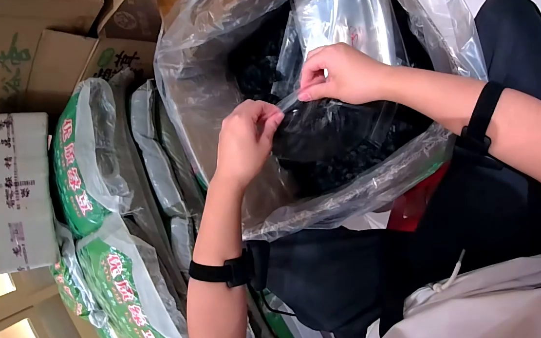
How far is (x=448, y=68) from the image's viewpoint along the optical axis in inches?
12.06

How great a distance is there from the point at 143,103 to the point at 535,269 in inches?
36.22

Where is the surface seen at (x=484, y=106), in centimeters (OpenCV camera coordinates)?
(20.9, -6.5, 23.7)

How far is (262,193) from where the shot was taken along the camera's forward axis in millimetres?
651

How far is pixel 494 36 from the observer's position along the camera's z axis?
28.7 centimetres

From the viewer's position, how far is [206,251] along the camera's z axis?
360 millimetres

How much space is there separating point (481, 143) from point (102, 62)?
89.5 centimetres

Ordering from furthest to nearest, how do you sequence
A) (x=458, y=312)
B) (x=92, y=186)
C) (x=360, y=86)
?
(x=92, y=186) → (x=360, y=86) → (x=458, y=312)

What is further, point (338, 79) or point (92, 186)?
point (92, 186)

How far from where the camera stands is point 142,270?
0.609 metres

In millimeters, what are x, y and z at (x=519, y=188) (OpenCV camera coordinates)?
(305, 24, 275)

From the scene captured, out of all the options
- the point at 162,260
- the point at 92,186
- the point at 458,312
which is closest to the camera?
the point at 458,312

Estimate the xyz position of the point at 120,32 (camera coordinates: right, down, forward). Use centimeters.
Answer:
(-43.7, -37.3, 70.0)

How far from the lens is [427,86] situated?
0.279m

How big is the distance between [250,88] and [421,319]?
0.659 m

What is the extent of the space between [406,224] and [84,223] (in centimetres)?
79.8

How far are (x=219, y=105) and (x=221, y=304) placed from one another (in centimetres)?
45.3

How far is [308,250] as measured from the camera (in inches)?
20.56

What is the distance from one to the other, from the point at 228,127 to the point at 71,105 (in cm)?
55.0

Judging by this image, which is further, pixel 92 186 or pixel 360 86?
pixel 92 186

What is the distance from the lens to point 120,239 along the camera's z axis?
0.606m

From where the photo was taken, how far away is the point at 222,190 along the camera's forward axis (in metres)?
0.375
